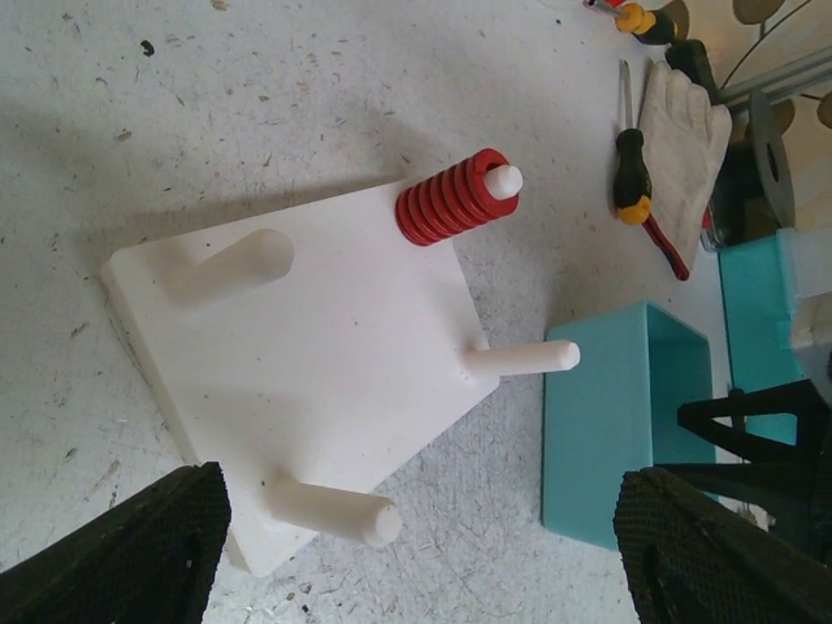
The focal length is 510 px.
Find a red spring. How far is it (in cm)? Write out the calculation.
Pixel: (451, 202)
Edge pixels: (442, 171), (470, 227)
Size in the image = √((470 − 442)² + (227 − 171)²) = 63 px
True size ≈ 2.7 cm
Distance = focal length × true size / size in the image = 510 × 2.7 / 63 = 21.9 cm
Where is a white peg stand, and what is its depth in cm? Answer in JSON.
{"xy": [310, 367], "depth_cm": 19.7}
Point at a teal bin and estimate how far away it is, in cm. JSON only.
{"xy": [611, 408], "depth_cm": 29.3}
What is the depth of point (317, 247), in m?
0.21
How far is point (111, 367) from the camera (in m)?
0.16
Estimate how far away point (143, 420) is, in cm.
16.8
